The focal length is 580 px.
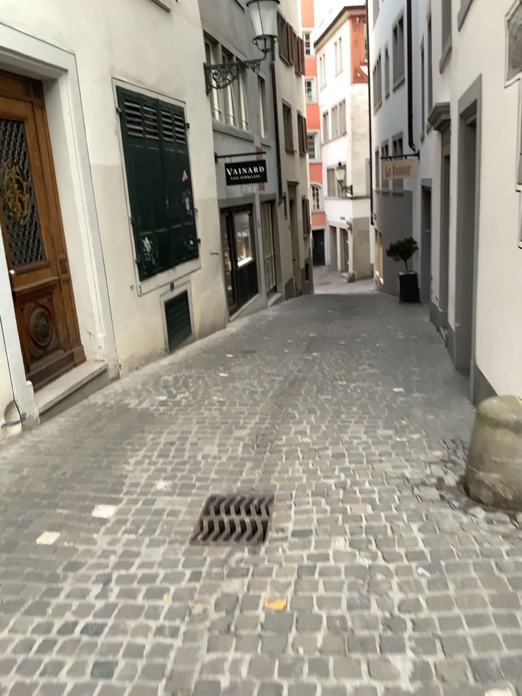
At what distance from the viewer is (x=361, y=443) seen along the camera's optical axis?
150 inches

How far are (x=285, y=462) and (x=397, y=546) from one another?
115 cm

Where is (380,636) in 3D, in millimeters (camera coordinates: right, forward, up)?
(419, 2066, -1026)

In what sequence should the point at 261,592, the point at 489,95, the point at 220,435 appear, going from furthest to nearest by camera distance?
the point at 220,435
the point at 489,95
the point at 261,592

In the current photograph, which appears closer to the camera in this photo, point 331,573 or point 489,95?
point 331,573

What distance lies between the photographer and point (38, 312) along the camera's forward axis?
16.3 feet

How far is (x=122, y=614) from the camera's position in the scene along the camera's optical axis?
231 centimetres

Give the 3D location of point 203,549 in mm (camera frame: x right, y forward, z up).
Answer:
(-274, 2754, -958)

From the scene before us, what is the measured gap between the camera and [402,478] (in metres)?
3.23

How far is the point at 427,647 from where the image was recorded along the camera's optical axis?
1993 mm

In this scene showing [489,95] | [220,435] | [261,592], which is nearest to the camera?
[261,592]

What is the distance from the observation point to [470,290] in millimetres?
4242

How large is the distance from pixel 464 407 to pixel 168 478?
2.26 meters

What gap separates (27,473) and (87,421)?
0.98m

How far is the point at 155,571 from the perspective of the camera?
2598mm

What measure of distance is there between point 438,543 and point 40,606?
1695 mm

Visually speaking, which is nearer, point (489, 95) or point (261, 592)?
point (261, 592)

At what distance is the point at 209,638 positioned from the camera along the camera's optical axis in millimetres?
2137

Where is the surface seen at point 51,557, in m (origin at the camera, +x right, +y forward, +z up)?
(-0.98, 2.73, -0.99)

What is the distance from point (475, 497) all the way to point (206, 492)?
4.74ft

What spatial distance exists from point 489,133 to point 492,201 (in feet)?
1.34

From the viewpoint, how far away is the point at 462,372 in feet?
16.1

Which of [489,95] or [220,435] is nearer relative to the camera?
[489,95]
